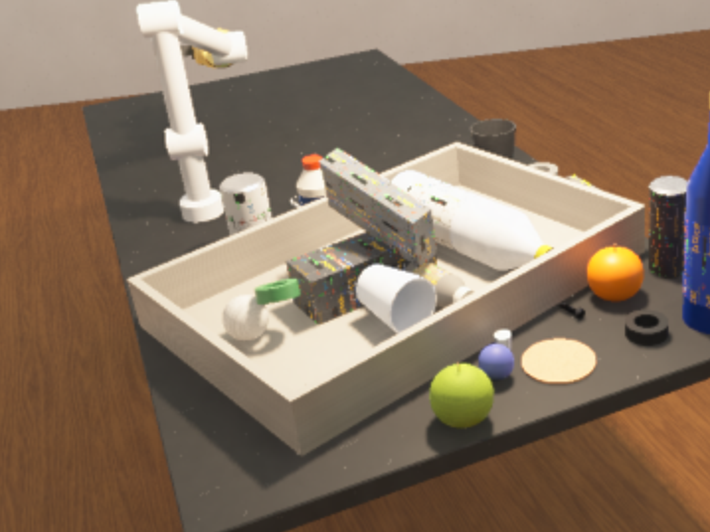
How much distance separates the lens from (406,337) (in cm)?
109.1

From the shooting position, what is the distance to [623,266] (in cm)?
119.1

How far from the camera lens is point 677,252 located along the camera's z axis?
1.24m

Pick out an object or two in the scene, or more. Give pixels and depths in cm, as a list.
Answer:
- box [378,206]: 126.5 cm
- bottle [475,224]: 131.5 cm
- ball [244,317]: 123.4 cm

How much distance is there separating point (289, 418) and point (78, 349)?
1.60 metres

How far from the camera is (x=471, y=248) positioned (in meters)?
1.32

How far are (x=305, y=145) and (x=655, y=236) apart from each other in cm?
83.9

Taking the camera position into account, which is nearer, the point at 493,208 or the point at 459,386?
the point at 459,386

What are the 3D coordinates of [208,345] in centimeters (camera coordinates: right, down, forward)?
(-17.3, 9.4, 115.3)

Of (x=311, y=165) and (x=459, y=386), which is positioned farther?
(x=311, y=165)

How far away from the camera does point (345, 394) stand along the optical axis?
1060 millimetres

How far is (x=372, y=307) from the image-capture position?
1226mm

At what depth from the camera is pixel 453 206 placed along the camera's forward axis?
4.449 feet

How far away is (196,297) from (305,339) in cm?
20.5

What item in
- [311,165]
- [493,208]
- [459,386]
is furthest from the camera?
[311,165]

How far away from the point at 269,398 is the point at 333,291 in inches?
9.61

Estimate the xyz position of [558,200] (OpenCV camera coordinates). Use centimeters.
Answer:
(31.2, -10.0, 142.4)

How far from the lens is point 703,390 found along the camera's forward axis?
1.98m
